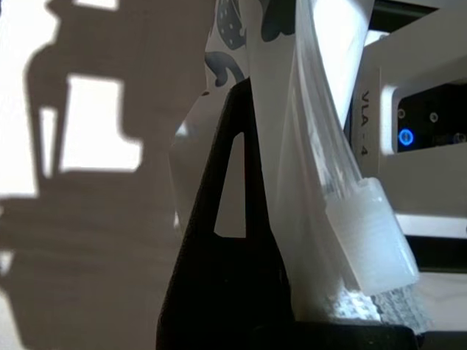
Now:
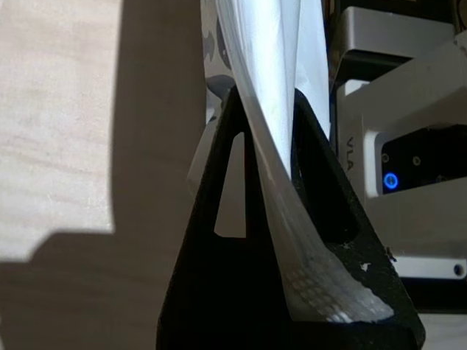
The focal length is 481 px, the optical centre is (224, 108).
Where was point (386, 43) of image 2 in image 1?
out of view
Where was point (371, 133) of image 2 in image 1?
[389, 88]
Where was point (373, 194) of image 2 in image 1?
[387, 151]
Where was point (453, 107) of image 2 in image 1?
out of view
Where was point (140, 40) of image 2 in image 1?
out of view
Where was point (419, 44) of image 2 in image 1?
out of view
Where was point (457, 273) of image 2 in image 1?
out of view
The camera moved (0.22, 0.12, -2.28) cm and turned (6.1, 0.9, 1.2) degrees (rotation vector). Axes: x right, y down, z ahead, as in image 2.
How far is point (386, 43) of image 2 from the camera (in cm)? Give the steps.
Match in image 1: out of view, so can't triangulate
Depth ≈ 53.1 cm
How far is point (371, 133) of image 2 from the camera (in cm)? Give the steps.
Match in image 1: (389, 88)
Lens distortion: small
With the camera's turn undone = (389, 88) rotated by (-6.1, -0.9, -1.2) degrees = (381, 136)
Shift in x = 381 − 371 = 10 px
Pixels from centre = 381 − 224 = 157 px
Depth = (focal length × move right − pixels from centre × move ahead) ÷ shift = (481 × 0.22 − 157 × (-2.28)) ÷ 10 = (105.82 − (-357.96)) ÷ 10 = 463.78 ÷ 10 = 46.4 cm
